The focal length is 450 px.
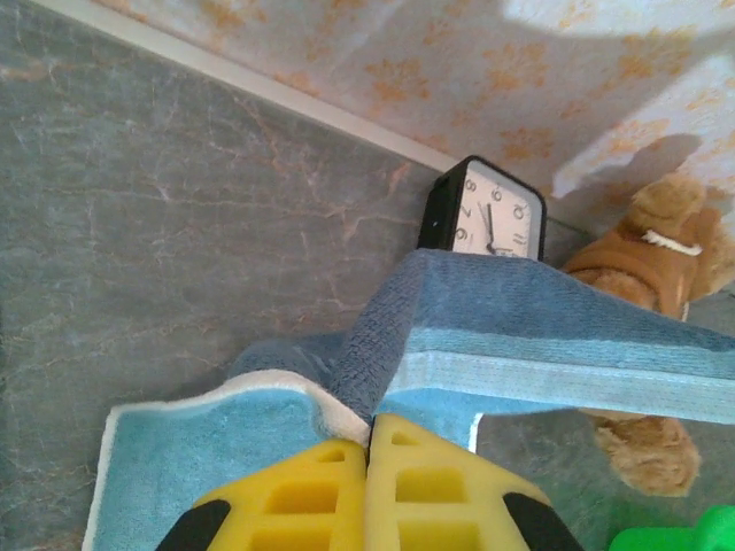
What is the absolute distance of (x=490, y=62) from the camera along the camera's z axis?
1.133 ft

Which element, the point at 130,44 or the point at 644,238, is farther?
the point at 644,238

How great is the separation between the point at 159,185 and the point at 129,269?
2.43 inches

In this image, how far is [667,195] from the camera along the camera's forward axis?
1.173 feet

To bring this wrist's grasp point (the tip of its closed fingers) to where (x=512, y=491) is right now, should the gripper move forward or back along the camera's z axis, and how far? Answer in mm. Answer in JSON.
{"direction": "back", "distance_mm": 30}

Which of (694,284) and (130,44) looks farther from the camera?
(694,284)

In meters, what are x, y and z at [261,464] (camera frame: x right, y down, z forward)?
(-0.062, 0.116, 0.277)

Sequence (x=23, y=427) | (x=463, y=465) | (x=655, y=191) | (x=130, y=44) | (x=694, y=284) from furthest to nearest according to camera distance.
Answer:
(x=694, y=284)
(x=655, y=191)
(x=130, y=44)
(x=23, y=427)
(x=463, y=465)

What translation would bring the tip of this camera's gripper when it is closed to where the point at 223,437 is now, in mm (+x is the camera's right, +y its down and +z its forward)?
(-85, 63, 180)

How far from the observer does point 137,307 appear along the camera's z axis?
27.9 centimetres

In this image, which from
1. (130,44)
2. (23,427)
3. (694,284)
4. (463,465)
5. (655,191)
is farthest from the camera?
(694,284)

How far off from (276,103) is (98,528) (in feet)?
1.014

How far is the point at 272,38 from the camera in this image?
1.140ft

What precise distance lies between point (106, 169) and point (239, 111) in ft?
0.349

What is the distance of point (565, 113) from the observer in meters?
0.385

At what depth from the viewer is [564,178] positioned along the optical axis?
1.537ft

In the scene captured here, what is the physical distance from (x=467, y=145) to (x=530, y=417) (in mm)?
258

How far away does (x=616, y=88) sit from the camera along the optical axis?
0.354 meters

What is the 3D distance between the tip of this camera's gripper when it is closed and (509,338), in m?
0.102

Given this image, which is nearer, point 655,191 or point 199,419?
point 199,419

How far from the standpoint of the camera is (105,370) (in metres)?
0.263

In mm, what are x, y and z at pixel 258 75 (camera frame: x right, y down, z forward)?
(-83, -163, 364)

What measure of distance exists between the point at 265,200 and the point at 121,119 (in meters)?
0.109

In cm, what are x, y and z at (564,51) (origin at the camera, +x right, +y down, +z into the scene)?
(14.9, -16.5, 32.8)

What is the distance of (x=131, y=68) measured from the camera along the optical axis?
0.316 meters

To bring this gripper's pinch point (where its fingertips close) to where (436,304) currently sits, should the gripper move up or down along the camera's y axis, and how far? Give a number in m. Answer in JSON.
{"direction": "up", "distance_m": 0.024}

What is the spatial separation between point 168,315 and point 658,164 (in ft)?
1.489
